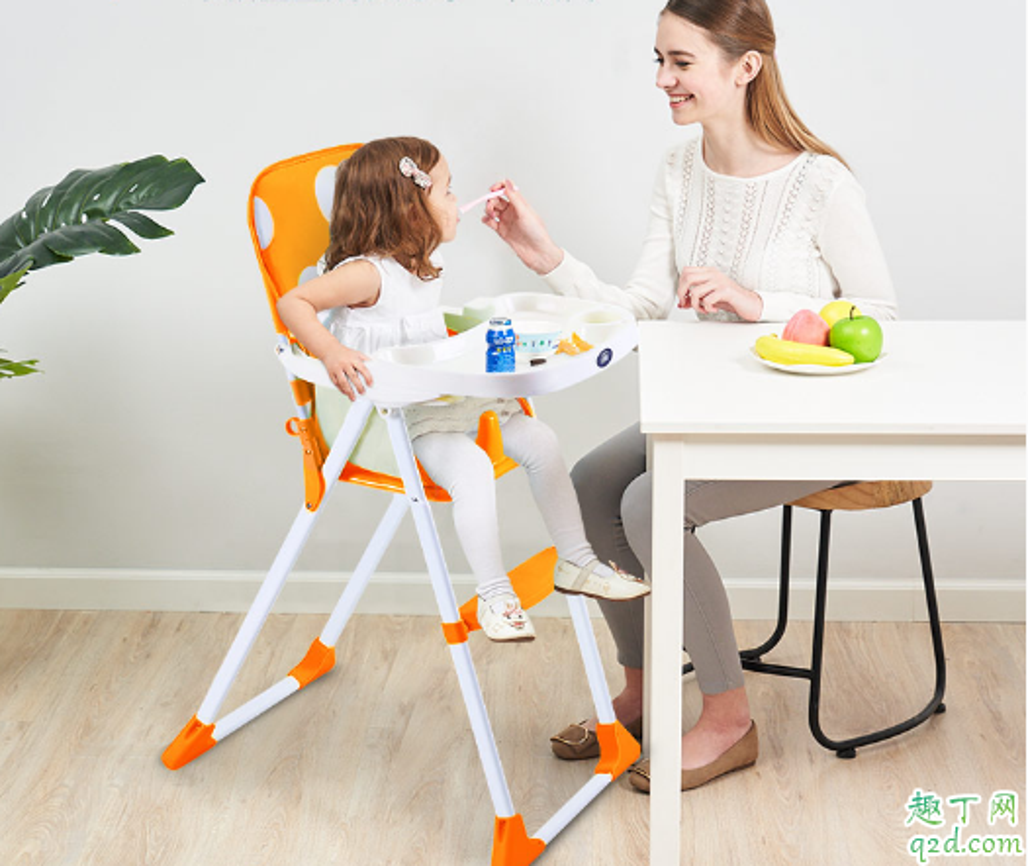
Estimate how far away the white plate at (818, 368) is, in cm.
171.1
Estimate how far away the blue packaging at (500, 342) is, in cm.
174.6
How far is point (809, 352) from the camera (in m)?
1.724
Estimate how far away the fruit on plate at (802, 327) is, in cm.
180.9
